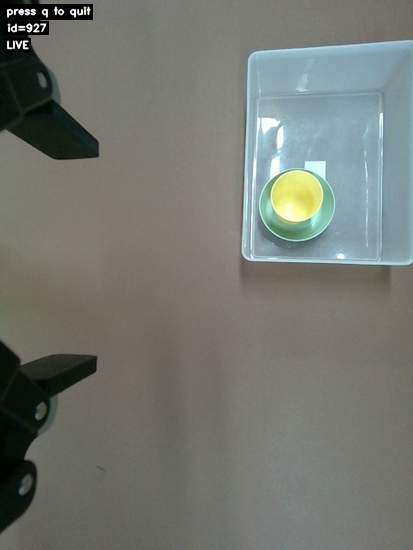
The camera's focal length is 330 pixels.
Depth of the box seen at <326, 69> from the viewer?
53.5 centimetres.
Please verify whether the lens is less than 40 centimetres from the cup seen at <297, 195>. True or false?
False.
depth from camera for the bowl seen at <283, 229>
52.5 centimetres.
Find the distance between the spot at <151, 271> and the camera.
61.6 centimetres.
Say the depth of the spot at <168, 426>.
60.0 centimetres.
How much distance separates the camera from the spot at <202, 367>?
59.4 centimetres.
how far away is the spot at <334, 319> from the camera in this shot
56.4 centimetres.
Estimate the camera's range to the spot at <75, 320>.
63.6 centimetres.
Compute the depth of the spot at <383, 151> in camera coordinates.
56.0 centimetres.
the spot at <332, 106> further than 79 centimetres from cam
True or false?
False.
